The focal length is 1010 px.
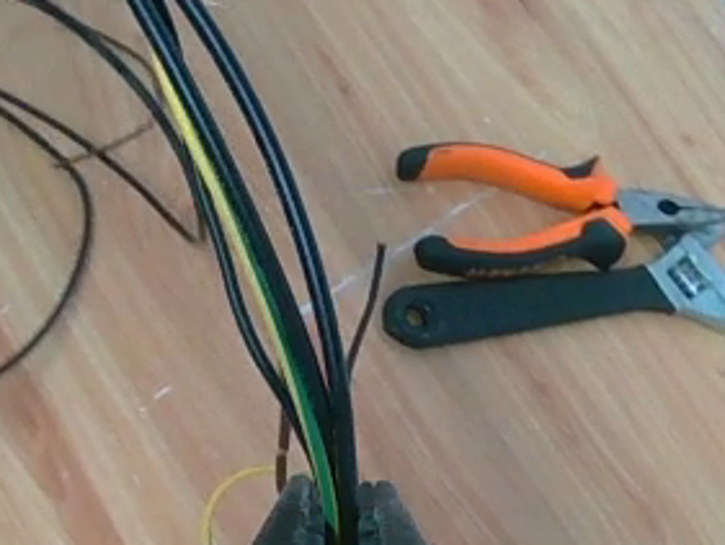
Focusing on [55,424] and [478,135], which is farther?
[478,135]

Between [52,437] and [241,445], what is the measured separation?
0.060 m

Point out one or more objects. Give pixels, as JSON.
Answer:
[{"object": "wires", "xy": [210, 120]}]

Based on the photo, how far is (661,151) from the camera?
1.581 ft

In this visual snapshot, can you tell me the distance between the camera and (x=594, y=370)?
0.400m

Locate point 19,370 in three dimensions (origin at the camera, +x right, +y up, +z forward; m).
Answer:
(-0.106, -0.031, 0.308)

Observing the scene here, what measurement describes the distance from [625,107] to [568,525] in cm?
21.7

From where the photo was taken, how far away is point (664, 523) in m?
0.378

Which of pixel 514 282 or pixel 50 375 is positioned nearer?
pixel 50 375

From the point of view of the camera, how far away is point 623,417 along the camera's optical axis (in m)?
0.395

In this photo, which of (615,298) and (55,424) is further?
(615,298)

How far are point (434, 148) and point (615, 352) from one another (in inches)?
4.34

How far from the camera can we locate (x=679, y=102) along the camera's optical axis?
19.87 inches

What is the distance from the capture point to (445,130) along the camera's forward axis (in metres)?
0.431

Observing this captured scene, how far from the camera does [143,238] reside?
348 mm

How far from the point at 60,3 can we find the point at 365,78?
123 mm

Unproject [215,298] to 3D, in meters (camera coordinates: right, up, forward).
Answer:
(-0.051, -0.009, 0.348)

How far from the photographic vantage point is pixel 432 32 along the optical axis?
0.457 meters
